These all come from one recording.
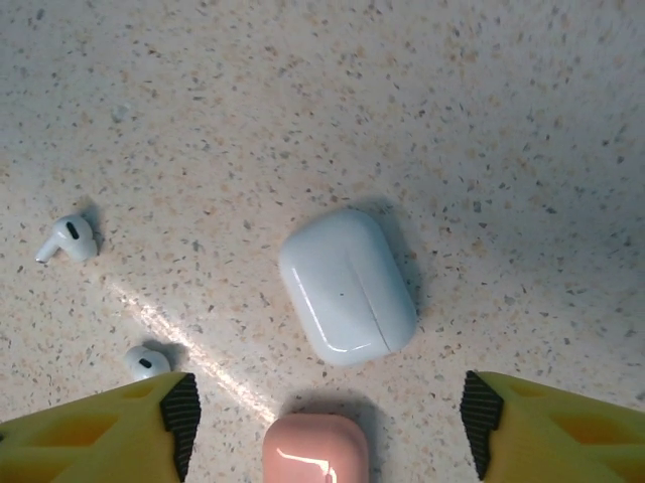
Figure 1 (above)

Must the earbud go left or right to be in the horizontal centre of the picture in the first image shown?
right
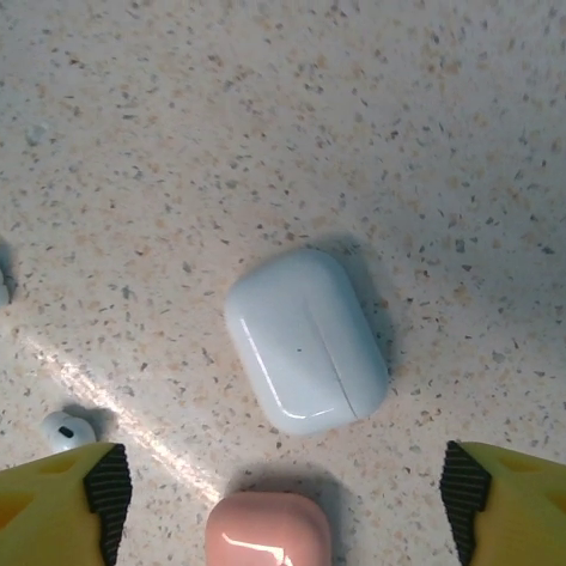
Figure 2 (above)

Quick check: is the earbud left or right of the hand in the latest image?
left
